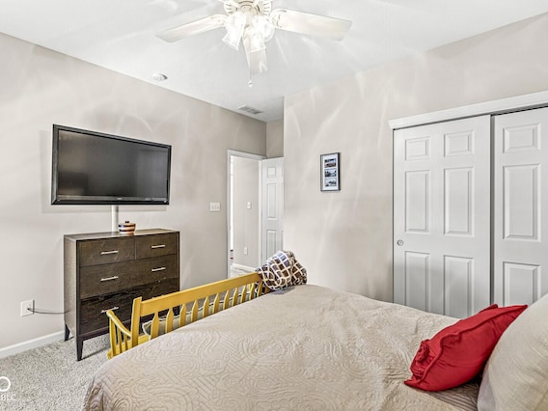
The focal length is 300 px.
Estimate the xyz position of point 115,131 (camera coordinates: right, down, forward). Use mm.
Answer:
(-1669, -776, 3073)

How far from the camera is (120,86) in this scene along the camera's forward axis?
3091mm

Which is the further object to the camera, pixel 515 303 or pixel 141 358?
pixel 515 303

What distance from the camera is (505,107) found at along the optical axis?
2276 mm

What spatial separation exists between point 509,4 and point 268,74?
1.99 m

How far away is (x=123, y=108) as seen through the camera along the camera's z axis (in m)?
3.13

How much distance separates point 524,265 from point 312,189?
2042 millimetres

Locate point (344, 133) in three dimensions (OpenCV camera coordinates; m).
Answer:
(0.78, -0.79, 3.27)

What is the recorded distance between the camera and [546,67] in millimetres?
2200

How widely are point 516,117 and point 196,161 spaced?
327 centimetres

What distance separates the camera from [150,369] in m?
1.11

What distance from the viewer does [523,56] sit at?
2.28 meters

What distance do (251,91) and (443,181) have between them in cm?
234

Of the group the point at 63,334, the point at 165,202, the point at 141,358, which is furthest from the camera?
the point at 165,202

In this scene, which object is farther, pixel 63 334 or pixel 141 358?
pixel 63 334

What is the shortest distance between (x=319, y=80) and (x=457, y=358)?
9.78ft

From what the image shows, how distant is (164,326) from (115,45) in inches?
93.9

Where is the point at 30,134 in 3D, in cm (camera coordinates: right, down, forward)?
(-209, -61, 249)

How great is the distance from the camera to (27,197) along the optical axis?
2.47 metres

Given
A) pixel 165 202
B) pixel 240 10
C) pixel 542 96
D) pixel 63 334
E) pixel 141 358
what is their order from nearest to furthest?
pixel 141 358 → pixel 240 10 → pixel 542 96 → pixel 63 334 → pixel 165 202

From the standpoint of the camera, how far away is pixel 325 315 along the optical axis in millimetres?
1721

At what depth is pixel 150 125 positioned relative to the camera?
133 inches
